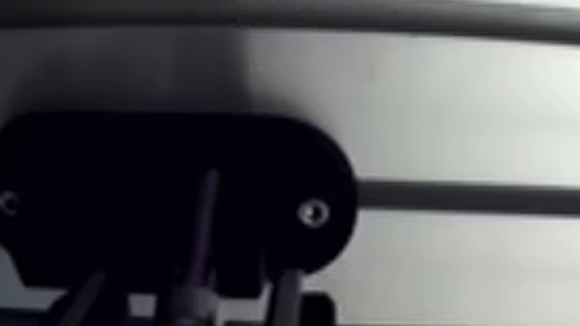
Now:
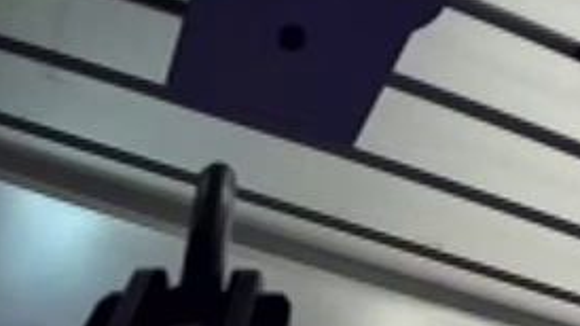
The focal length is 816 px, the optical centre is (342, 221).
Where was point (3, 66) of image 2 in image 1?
out of view
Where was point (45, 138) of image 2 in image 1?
out of view
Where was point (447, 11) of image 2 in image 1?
out of view
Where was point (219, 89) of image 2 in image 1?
out of view
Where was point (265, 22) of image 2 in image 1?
out of view
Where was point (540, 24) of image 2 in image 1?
out of view
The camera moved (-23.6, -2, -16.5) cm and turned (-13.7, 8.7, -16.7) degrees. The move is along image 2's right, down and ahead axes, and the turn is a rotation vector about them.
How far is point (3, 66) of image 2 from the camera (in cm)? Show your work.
Match in image 1: out of view, so can't triangulate
Depth by eye ~ 37.5 cm
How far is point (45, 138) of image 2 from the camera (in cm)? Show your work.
Match in image 1: out of view, so can't triangulate
Depth by eye ~ 41.0 cm
